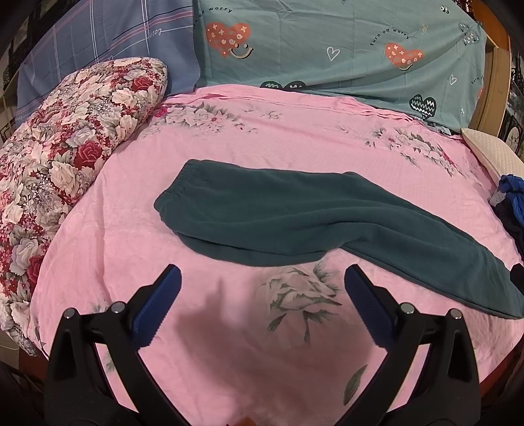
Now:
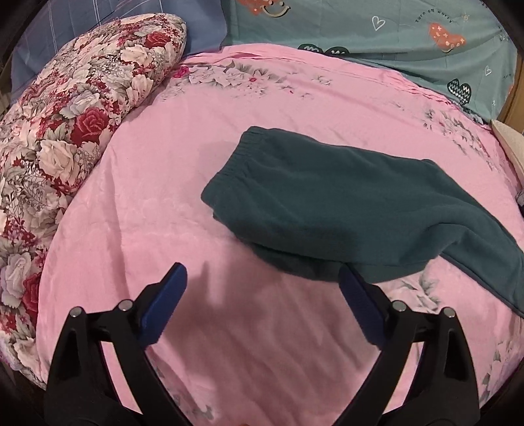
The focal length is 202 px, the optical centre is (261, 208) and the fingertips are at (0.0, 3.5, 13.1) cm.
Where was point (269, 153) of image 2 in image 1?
[197, 177]
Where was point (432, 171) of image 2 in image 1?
[349, 181]
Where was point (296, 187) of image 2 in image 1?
[215, 200]
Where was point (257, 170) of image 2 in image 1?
[188, 188]
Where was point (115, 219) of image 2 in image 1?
[102, 222]
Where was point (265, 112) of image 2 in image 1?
[214, 148]
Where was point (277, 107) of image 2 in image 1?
[225, 142]
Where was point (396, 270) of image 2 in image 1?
[284, 258]
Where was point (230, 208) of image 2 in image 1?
[169, 213]
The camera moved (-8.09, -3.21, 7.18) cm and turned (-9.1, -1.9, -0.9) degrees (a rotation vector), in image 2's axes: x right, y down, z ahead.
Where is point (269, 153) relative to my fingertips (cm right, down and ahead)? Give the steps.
Match in image 1: (197, 177)
Lens distortion: small
Corrected for the turn = (197, 177) rotated by (9.1, 1.9, 0.9) degrees = (203, 143)
Shift in x = 203 - 269 = -66 px
Pixels from centre = 203 - 261 = -58 px
Depth = (focal length * move right - pixels from centre * move ahead) / shift = (202 * (-8.09) - (-58) * 7.18) / (-66) = (-1634.18 - (-416.44)) / (-66) = -1217.74 / (-66) = 18.5 cm
Right of the camera = (x - centre x) * depth / focal length = (269 - 261) * 18.5 / 202 = 0.7 cm
Down from the camera = (y - centre y) * depth / focal length = (153 - 208) * 18.5 / 202 = -5.0 cm
Offset = (right, down, depth) - fingertips = (0.7, -5.0, 18.5) - (0.0, 3.5, 13.1) = (0.7, -8.5, 5.4) cm
Between the fingers? no
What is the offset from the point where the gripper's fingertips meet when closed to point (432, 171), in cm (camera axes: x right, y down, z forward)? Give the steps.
Match in image 1: (349, 181)
Lens distortion: too large to triangulate
Depth ~ 18.8 cm
Right of the camera ~ 22.1 cm
Down from the camera ~ -4.7 cm
Offset = (right, down, depth) - fingertips = (22.1, -4.7, 18.8) - (0.0, 3.5, 13.1) = (22.1, -8.2, 5.7) cm
Between the fingers? no
